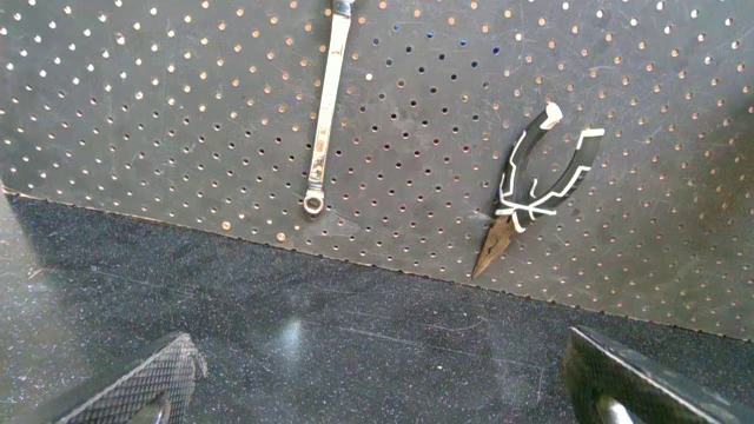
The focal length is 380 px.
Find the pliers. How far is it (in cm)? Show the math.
Pixel: (524, 206)
Endpoints: (501, 177), (553, 215)
Apparent size = sqrt((553 - 501)^2 + (215 - 177)^2) = 64 px
Physical size ≈ 5.2 cm
Depth = focal length * physical size / apparent size = 380 * 5.2 / 64 = 30.9 cm
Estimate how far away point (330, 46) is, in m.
0.28
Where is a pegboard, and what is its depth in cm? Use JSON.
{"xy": [160, 95], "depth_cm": 31.5}
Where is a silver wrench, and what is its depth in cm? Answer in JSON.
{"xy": [338, 17], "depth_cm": 27.3}
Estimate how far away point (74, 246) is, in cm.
31.7
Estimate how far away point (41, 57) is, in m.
0.31
